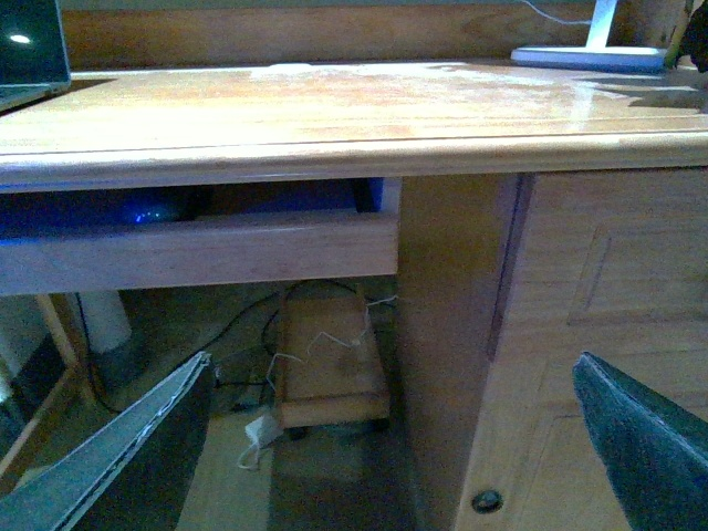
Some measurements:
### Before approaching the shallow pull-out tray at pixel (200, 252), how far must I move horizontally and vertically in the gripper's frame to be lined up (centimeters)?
12.2 cm to the left and 8.1 cm down

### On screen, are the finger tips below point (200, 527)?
no

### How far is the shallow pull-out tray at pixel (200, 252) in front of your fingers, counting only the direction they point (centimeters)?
approx. 21.1 cm

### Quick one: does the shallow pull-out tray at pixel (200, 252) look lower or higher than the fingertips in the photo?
higher

